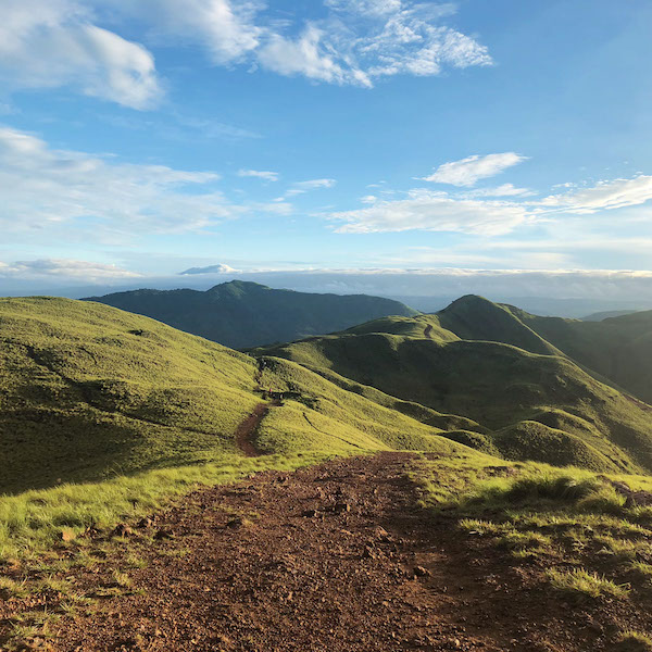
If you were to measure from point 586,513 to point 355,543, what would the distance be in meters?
7.64

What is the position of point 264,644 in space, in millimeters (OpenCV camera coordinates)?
(-1104, 5736, 6535)

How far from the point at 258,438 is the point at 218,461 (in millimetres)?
9278

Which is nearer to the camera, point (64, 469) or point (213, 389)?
point (64, 469)

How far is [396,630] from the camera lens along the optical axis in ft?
22.8

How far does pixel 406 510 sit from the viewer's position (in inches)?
561

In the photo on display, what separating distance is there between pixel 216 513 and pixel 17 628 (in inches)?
301

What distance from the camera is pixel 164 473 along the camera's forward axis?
1917 centimetres

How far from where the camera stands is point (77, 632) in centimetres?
648

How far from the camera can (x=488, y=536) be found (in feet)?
35.8

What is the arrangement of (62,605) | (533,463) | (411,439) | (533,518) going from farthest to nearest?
(411,439) → (533,463) → (533,518) → (62,605)

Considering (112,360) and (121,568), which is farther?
(112,360)

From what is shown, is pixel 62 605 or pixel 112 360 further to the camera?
pixel 112 360

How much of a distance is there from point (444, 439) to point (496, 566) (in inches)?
2272

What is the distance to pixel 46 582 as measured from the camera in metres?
7.86

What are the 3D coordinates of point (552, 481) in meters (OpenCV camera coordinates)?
(8.77, 6.04, 14.07)

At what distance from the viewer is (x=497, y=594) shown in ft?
26.0

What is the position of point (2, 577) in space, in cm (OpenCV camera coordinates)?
(-708, 551, 796)

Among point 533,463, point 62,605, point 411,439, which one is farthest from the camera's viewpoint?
point 411,439

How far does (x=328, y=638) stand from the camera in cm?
674

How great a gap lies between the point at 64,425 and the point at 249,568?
113 feet

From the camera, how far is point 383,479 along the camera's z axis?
19.5 metres

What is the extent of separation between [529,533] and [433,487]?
257 inches
